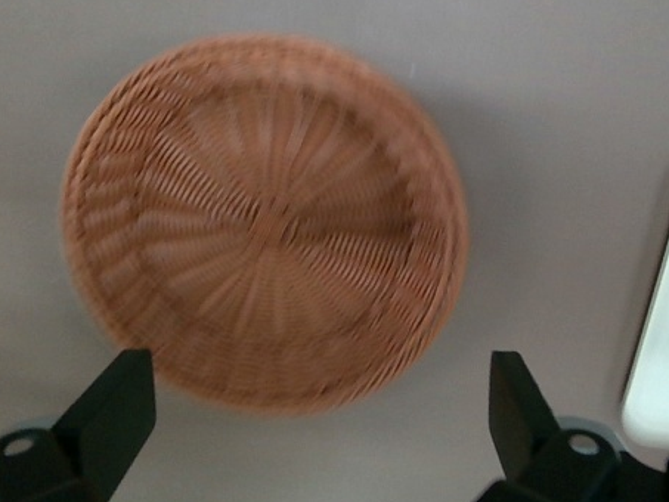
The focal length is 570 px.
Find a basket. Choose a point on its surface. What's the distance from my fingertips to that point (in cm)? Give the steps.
Where the fingertips would meet: at (326, 359), depth: about 16.3 cm
Basket: at (265, 211), depth: about 45.5 cm
Forward = object depth - fingertip depth = 45.5 - 16.3 = 29.2 cm
Right of the fingertips: about -7.0 cm
Down from the fingertips: about -2.4 cm
Distance = sqrt(forward^2 + right^2 + down^2) = sqrt(29.2^2 + (-7.0)^2 + (-2.4)^2) = 30.1 cm
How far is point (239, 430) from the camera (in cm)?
52.1
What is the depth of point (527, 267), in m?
0.475
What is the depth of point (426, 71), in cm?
43.2
